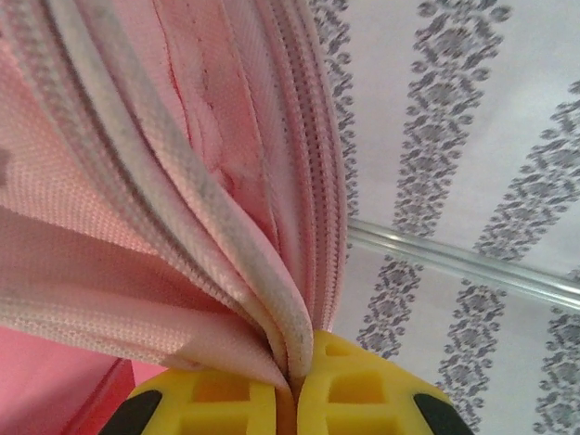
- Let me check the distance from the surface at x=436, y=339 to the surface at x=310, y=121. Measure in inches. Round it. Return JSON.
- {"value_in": 24}
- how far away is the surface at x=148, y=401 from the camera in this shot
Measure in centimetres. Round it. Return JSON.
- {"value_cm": 6}
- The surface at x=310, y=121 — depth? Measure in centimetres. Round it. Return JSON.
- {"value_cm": 8}
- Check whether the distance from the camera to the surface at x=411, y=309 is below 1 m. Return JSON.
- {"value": true}
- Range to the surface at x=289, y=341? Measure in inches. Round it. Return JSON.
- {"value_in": 3}
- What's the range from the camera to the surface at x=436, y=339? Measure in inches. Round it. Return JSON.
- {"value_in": 23}
